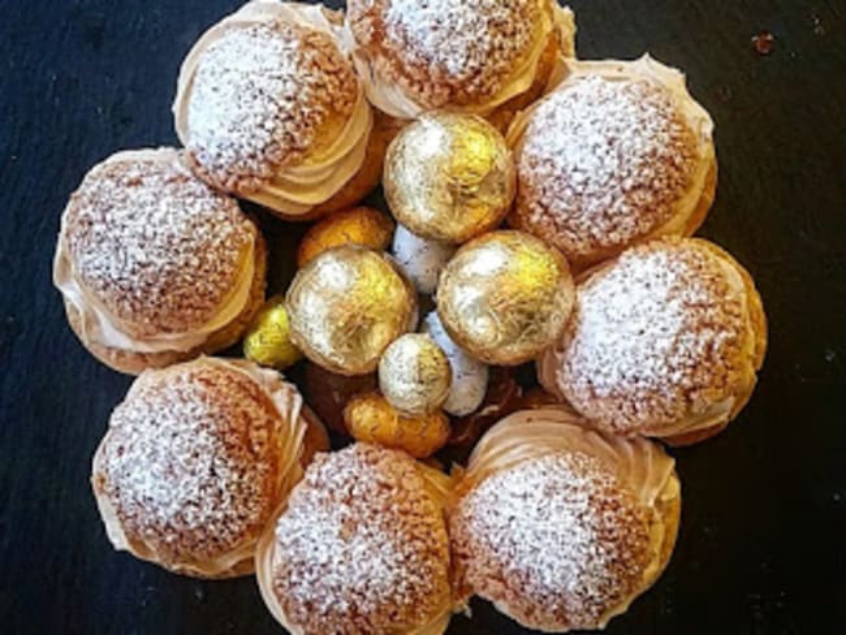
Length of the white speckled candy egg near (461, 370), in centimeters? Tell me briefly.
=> My estimate is 2.6 centimeters.
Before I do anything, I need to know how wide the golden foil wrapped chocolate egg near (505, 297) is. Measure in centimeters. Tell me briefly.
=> About 3.1 centimeters, judging by the image.
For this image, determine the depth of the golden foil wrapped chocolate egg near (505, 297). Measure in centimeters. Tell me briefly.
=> Looks like 50.0 centimeters.
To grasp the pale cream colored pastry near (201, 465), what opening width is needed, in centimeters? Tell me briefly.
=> About 5.3 centimeters, judging by the image.
